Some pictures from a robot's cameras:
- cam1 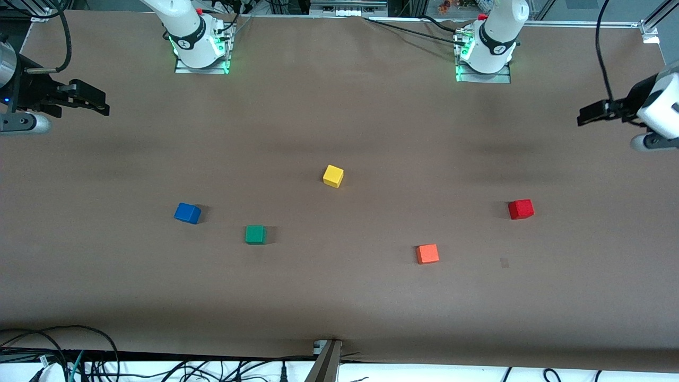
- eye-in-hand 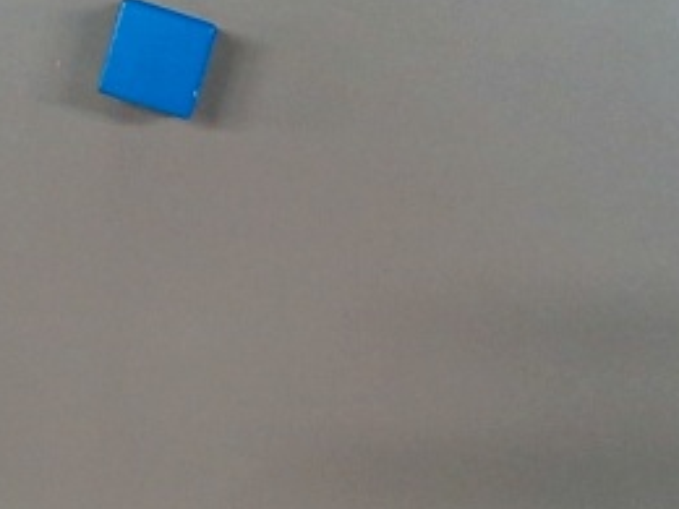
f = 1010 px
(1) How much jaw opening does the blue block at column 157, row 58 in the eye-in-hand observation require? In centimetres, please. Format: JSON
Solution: {"result_cm": 5.0}
